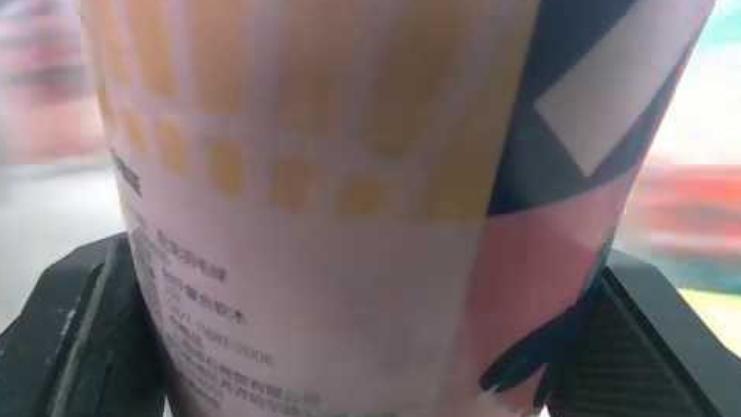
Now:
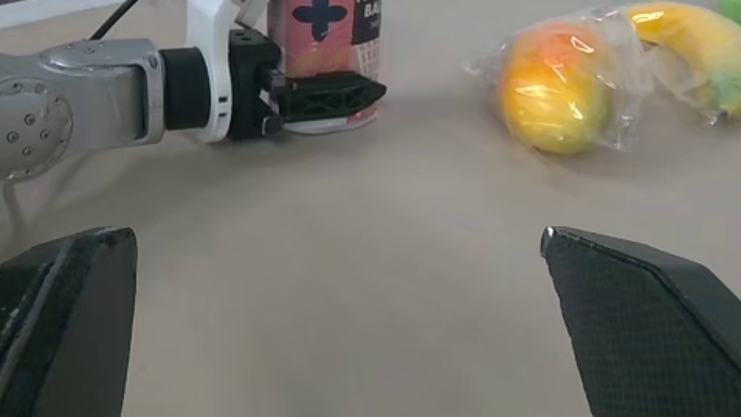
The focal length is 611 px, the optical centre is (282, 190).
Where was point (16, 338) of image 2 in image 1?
on the gripper
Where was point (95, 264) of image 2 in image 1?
on the gripper
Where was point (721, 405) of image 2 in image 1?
on the gripper
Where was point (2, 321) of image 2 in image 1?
on the gripper
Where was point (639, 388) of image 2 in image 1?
on the gripper
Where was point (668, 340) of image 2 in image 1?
on the gripper
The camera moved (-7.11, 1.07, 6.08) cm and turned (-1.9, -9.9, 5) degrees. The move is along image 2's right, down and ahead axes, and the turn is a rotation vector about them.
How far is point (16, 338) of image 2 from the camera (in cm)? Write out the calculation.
Match in image 1: it moves with the camera, so can't triangulate
Depth by eye ~ 6.2 cm
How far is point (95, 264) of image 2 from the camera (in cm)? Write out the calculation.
Match in image 1: it moves with the camera, so can't triangulate
Depth by eye ~ 7.8 cm
